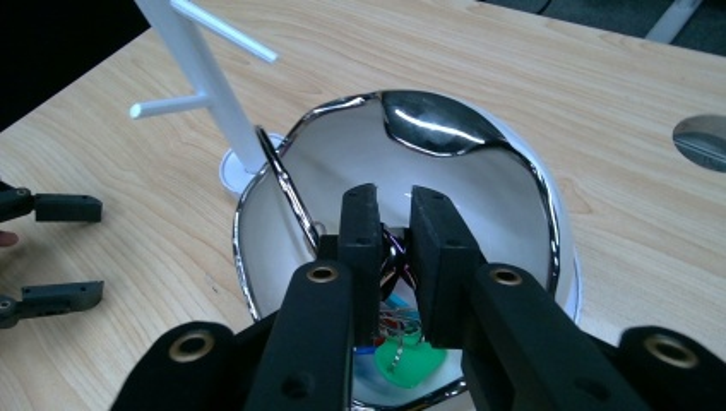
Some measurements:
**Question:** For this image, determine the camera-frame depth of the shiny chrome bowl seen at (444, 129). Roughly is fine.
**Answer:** 13 cm.

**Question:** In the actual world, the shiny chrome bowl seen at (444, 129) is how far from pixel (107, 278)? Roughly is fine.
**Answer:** 26 cm.

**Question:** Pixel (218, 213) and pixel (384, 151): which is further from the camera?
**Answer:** Pixel (218, 213).

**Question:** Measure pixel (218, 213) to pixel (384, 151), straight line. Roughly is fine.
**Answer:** 16 cm.

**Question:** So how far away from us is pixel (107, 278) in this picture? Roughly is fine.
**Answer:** 26 cm.

